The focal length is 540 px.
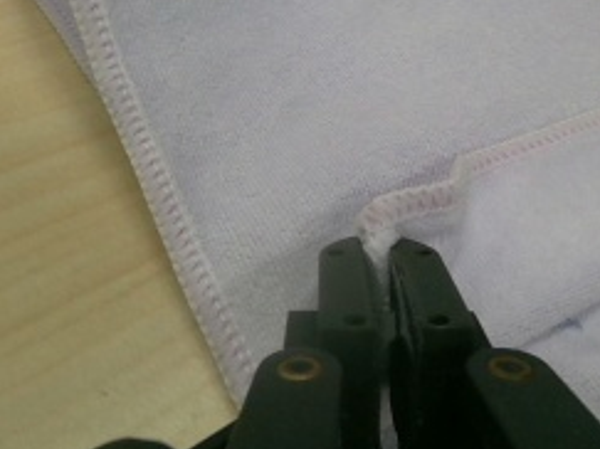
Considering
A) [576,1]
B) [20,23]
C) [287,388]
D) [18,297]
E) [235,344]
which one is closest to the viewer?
[287,388]

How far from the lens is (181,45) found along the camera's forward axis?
0.143 m

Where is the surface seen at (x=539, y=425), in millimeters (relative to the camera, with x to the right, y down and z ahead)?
(27, 23, 59)

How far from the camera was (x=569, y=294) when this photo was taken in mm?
113

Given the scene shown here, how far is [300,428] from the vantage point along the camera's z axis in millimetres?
60

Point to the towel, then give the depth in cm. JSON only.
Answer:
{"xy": [544, 55], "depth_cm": 16.9}

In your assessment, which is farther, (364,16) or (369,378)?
(364,16)

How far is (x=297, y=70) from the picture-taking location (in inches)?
5.79

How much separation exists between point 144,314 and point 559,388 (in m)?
0.081

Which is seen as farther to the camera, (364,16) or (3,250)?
(364,16)

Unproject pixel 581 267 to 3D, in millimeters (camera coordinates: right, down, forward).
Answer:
(64, 10, 118)

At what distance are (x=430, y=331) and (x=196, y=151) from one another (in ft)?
0.225

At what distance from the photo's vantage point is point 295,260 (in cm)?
10.6

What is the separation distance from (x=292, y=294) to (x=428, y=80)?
0.287 ft

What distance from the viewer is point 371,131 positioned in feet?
0.449

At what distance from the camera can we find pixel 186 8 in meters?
0.154

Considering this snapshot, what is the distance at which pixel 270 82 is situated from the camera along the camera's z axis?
5.58 inches

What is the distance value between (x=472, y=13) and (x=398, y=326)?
0.128 meters
